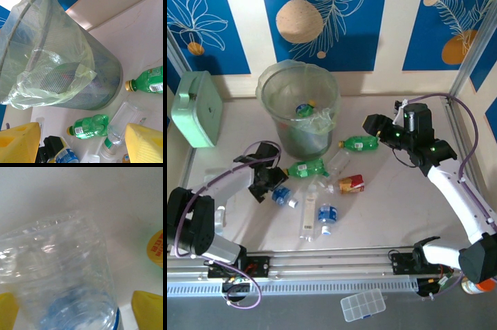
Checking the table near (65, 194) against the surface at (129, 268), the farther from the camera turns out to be the surface at (129, 268).
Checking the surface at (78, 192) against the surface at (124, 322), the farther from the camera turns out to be the surface at (124, 322).
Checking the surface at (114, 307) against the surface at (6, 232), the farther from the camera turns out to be the surface at (114, 307).
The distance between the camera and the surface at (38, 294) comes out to 11.7 cm.
